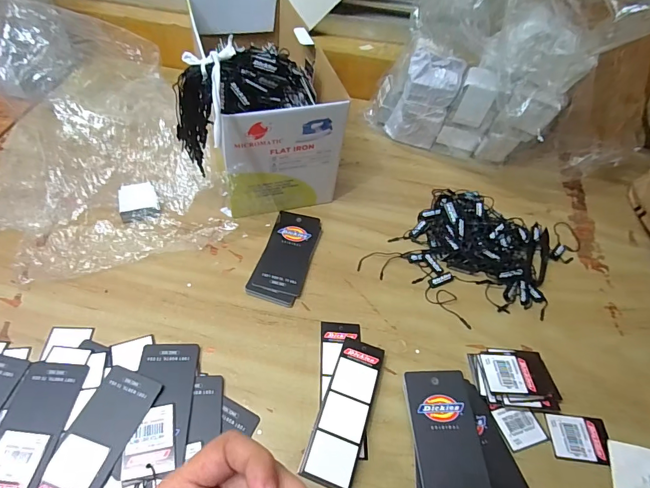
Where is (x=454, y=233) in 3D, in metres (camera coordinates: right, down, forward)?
(0.145, -0.011, 0.449)

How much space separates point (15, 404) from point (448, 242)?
43.8 cm

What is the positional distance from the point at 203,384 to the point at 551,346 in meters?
0.330

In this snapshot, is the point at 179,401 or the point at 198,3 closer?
the point at 179,401

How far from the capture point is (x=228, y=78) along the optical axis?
1.085 feet

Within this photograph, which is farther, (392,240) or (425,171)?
(425,171)

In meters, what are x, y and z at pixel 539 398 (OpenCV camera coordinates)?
(0.186, 0.136, 0.343)

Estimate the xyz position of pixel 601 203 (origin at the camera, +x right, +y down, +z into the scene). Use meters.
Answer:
(0.357, -0.051, 0.536)

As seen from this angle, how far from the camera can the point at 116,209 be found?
16.41 inches

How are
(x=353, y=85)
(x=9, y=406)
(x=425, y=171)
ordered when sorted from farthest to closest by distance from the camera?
(x=353, y=85) > (x=425, y=171) > (x=9, y=406)

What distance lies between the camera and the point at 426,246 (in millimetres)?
447

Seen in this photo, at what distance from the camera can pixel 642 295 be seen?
44.3 centimetres

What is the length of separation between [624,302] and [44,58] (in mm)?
697

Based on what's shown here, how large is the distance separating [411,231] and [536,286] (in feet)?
0.466

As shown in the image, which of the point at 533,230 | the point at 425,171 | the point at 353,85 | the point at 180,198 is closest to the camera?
the point at 180,198

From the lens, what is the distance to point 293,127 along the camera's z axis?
0.379 metres

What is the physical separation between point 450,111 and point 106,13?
52.5 centimetres

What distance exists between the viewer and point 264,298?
381 millimetres

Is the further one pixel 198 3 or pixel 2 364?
pixel 198 3

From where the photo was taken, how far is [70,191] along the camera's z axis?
1.340 ft

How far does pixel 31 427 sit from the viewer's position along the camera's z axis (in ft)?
0.895

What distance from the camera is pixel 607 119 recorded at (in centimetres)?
46.0

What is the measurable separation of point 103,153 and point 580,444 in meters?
0.528
